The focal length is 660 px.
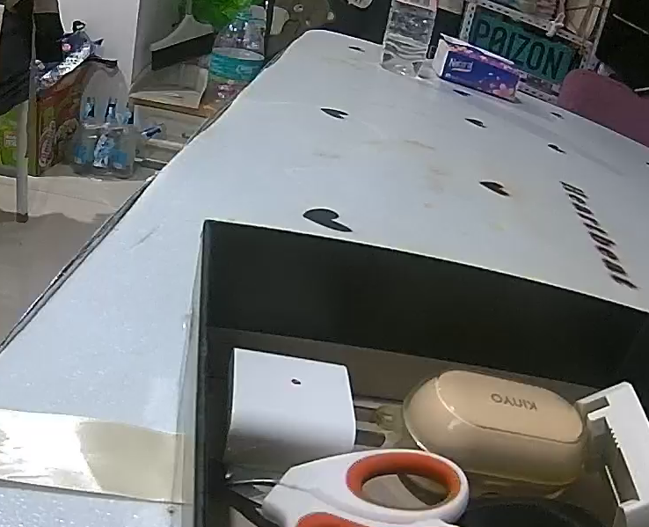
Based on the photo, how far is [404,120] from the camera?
26.83 inches

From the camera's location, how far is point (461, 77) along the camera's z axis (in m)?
0.941

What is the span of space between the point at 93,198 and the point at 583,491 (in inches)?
75.28

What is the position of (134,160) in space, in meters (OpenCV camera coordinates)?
(-0.629, -0.366, 2.165)

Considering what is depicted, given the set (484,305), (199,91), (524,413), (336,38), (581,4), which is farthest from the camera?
(199,91)

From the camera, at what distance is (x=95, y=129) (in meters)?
2.087

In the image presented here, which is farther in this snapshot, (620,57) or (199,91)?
(199,91)

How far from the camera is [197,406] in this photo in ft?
0.452

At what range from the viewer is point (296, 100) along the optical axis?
0.643 meters

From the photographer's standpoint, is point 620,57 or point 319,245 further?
point 620,57

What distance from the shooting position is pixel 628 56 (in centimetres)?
177.2

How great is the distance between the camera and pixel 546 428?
8.59 inches

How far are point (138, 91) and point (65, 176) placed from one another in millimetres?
387

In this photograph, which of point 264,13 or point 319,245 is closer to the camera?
point 319,245

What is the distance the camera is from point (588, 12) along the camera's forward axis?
1.900 m

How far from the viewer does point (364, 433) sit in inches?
8.86

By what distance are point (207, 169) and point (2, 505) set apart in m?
0.299

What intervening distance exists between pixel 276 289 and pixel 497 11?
74.93 inches

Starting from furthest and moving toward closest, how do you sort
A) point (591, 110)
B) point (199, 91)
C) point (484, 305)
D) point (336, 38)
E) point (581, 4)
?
1. point (199, 91)
2. point (581, 4)
3. point (591, 110)
4. point (336, 38)
5. point (484, 305)

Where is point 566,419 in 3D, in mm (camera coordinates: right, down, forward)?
(90, 52, 225)

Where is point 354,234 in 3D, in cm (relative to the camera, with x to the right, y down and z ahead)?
(1.9, -1.8, 40.3)

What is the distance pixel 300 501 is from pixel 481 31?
195.8 centimetres

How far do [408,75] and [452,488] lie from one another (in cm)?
79.3
